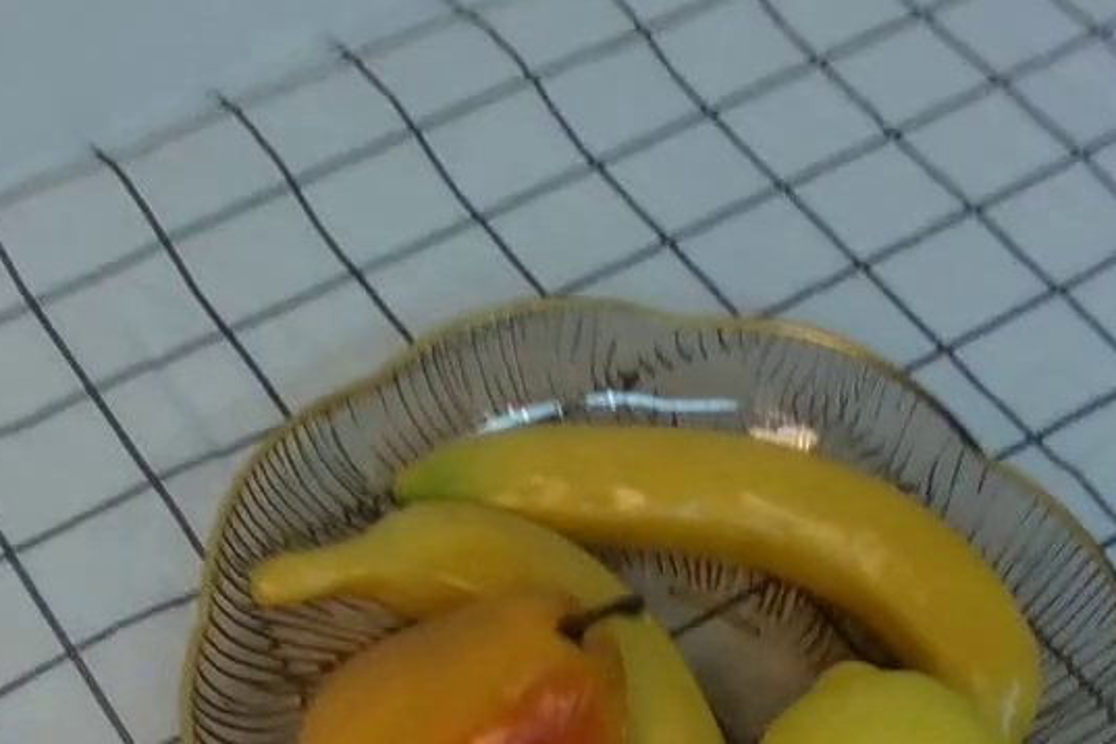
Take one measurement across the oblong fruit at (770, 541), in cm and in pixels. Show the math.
True span ~ 15.6 cm
Endpoints: (500, 432), (1038, 649)
Span in pixels = sqrt((1038 - 500)**2 + (649 - 432)**2) = 580 px
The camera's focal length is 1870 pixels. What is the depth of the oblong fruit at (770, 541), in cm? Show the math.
Depth = focal length * true span / span in pixels = 1870 * 15.6 / 580 = 50.3 cm
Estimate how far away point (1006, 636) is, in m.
0.50
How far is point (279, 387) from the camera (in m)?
0.58
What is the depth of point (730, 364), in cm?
55.7
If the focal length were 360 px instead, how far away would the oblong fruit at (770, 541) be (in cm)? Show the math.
Depth = focal length * true span / span in pixels = 360 * 15.6 / 580 = 9.7 cm
